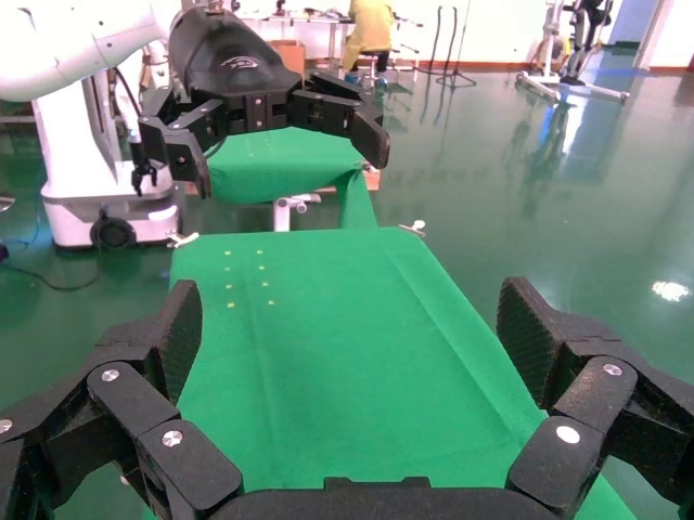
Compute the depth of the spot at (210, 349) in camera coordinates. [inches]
31.0 in

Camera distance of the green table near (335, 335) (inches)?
32.7 in

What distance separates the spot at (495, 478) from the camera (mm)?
605 mm

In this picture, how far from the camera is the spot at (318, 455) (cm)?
62.2 cm

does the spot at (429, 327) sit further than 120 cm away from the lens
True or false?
false

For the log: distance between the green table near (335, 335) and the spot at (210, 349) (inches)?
8.5 in

